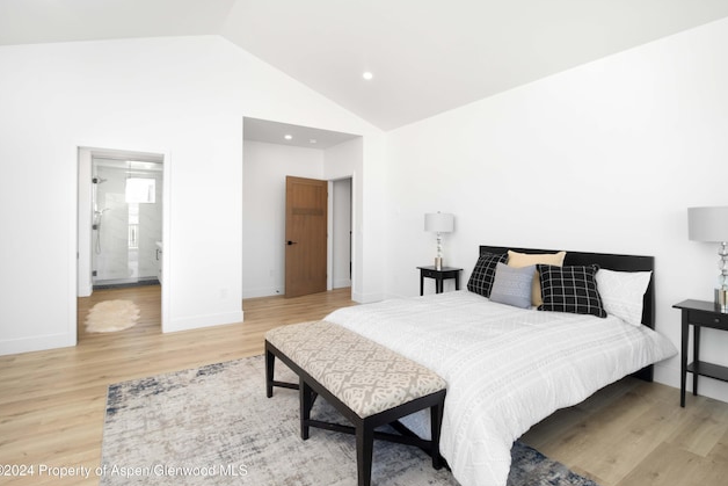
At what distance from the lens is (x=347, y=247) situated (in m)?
7.13

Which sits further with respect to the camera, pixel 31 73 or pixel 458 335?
pixel 31 73

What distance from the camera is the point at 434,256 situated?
4.96 meters

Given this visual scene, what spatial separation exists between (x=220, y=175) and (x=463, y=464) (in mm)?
3956

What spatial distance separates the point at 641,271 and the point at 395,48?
3003 mm

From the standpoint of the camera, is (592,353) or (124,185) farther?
(124,185)

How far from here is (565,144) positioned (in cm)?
346

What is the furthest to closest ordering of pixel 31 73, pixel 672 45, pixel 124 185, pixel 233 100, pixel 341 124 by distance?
pixel 124 185, pixel 341 124, pixel 233 100, pixel 31 73, pixel 672 45

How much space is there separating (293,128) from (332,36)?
1.53m

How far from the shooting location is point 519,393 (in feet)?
5.88

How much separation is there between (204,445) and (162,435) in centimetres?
30

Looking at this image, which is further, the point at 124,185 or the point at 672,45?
the point at 124,185

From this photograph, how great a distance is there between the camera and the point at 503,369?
6.04 feet

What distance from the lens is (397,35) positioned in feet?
11.6

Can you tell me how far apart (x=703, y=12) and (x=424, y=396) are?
3.20 metres

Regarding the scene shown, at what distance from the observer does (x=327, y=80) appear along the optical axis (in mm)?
4676

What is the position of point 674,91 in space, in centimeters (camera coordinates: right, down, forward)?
(235, -115, 279)

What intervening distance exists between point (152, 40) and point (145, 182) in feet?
13.2

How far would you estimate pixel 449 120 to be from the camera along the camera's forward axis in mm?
4678

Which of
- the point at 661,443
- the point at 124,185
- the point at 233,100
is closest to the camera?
the point at 661,443

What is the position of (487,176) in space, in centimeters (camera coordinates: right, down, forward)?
(142, -76, 423)

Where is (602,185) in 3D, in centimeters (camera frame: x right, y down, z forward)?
(208, -50, 320)

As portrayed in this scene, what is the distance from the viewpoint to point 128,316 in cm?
479
